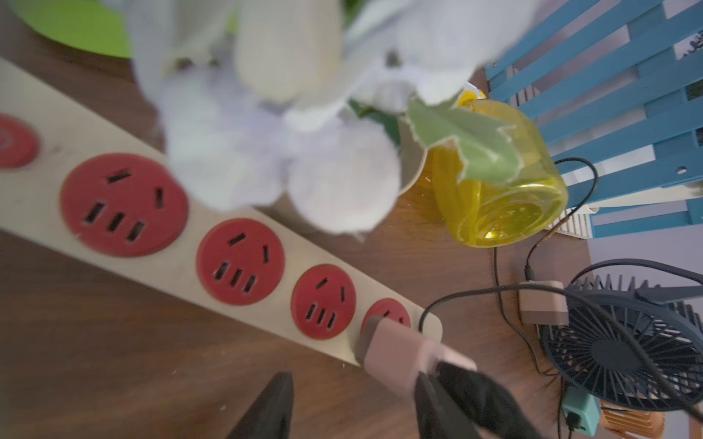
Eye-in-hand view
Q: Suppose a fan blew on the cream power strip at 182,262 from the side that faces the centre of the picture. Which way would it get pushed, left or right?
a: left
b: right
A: a
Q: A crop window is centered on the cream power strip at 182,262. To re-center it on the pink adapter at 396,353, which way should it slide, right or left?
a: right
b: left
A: a
